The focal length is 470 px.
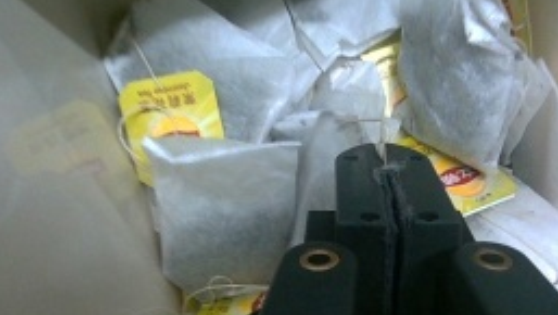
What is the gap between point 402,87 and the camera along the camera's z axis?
0.14m

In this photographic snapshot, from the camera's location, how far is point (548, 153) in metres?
0.13

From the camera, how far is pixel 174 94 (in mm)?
143

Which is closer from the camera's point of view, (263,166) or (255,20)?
(263,166)

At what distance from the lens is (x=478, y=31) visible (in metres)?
0.11

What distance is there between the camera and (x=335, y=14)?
5.88 inches

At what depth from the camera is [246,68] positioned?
0.469 ft

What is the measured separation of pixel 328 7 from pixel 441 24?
0.04m

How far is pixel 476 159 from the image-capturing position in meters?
0.12

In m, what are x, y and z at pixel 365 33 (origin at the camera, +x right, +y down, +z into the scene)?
(0.027, -0.038, 0.144)

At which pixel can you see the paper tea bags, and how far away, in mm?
(224, 213), 132 mm

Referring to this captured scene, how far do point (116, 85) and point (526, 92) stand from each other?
0.12 m

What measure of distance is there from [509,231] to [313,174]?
2.22 inches

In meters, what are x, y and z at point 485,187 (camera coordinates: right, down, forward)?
(0.059, 0.009, 0.128)

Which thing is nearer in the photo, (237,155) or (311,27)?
(237,155)

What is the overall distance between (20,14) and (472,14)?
10.6 centimetres

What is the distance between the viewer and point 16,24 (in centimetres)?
10.8

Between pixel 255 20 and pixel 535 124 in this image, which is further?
pixel 255 20

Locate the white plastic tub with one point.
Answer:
(14, 268)
